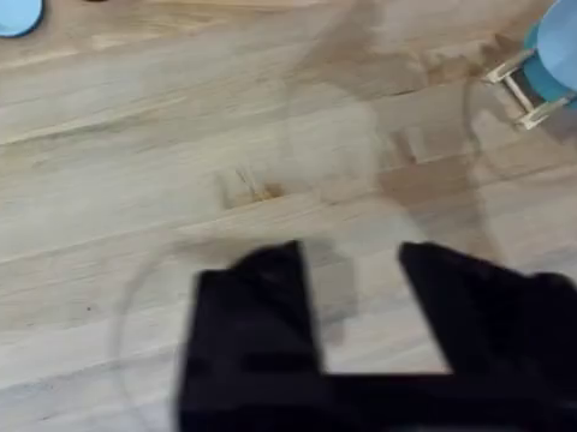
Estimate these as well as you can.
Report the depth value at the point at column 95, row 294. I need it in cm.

~48.4 cm

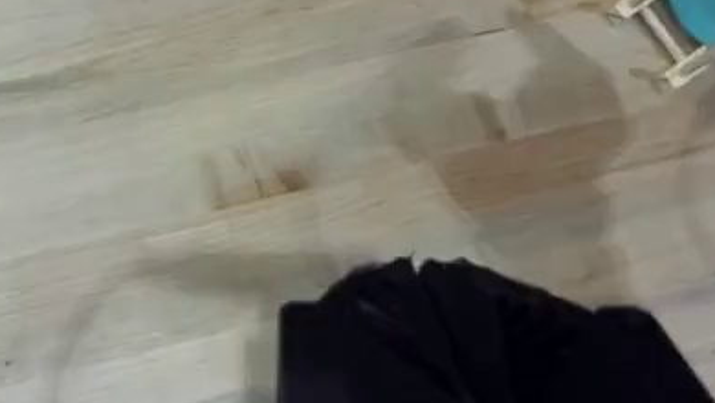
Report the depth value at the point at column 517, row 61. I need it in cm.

~56.7 cm

